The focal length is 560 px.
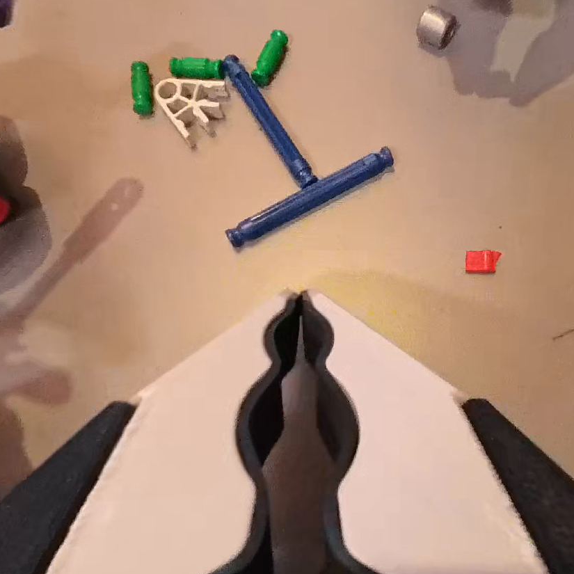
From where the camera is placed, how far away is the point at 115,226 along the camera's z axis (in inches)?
7.38

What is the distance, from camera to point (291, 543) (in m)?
0.143

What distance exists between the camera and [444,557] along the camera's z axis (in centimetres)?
6.5

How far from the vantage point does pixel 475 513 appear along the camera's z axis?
0.233 feet

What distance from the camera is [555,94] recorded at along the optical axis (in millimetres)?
176

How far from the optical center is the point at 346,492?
0.246 ft
